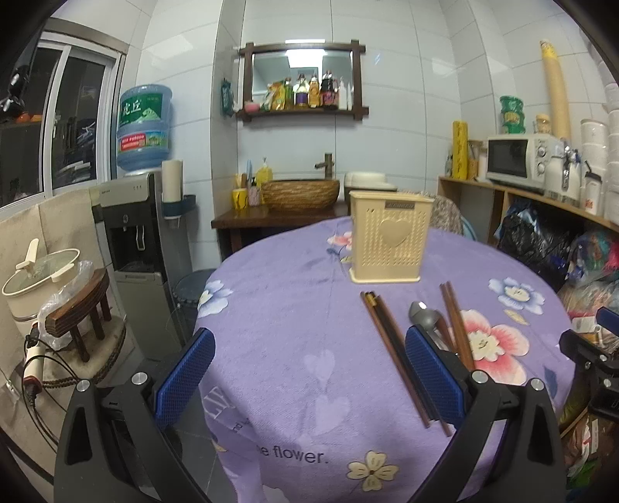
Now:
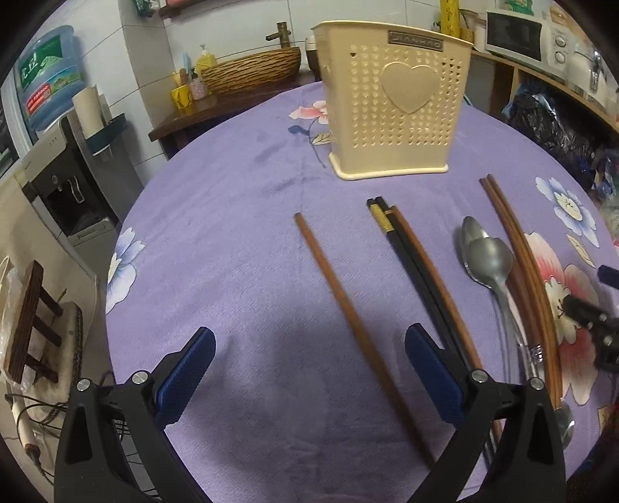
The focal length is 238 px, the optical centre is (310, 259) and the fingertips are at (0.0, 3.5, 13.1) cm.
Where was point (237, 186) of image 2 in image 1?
[294, 276]
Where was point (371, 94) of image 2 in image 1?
[374, 236]
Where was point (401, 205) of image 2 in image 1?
[384, 296]
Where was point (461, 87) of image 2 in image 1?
[426, 228]
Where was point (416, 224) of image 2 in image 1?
[389, 305]
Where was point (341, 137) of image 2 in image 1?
[356, 259]
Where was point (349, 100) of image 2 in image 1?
[362, 239]
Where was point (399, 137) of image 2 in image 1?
[387, 261]
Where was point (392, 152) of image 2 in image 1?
[383, 269]
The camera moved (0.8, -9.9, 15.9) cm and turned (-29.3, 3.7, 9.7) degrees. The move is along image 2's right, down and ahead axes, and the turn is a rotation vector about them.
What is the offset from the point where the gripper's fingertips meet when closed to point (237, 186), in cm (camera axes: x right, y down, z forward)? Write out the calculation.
Same point in image 1: (294, 276)
Lens distortion: too large to triangulate
Depth ~ 23.7 cm
Right of the camera ~ -7.8 cm
Down from the camera ~ -7.8 cm
Offset = (right, down, depth) - fingertips = (-7.8, -7.8, 23.7) - (0.0, 3.5, 13.1) = (-7.8, -11.3, 10.6) cm
Between the fingers? no
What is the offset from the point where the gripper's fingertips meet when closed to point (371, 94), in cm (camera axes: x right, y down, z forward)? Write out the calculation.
Same point in image 1: (374, 236)
Lens distortion: too large to triangulate
Depth ~ 15.6 cm
Right of the camera ~ 5.0 cm
Down from the camera ~ -13.5 cm
Offset = (right, down, depth) - fingertips = (5.0, -13.5, 15.6) - (0.0, 3.5, 13.1) = (5.0, -17.0, 2.5) cm
Between the fingers? no
